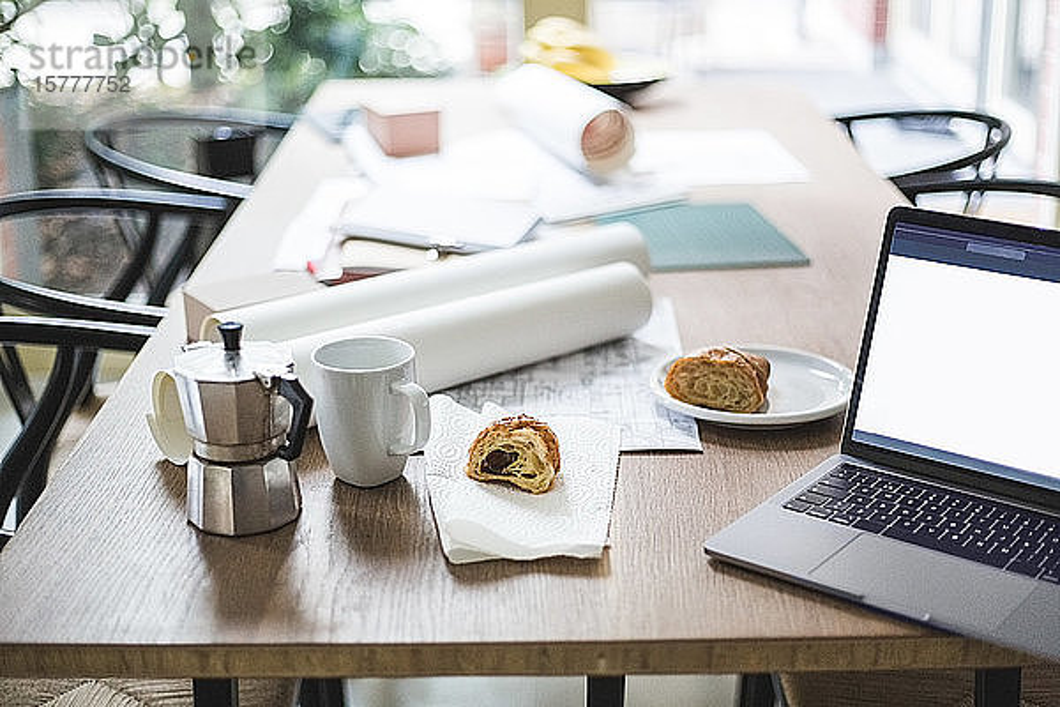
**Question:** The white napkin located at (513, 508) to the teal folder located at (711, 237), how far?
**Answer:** 0.81 meters.

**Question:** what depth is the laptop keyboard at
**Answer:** 1.65 meters.

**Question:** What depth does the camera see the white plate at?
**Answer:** 1.91 meters.

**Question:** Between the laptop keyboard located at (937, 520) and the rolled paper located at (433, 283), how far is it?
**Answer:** 0.56 meters.

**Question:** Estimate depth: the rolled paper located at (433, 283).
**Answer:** 2.02 meters.

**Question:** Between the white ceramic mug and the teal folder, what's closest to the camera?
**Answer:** The white ceramic mug.

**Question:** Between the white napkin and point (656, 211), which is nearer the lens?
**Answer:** The white napkin.

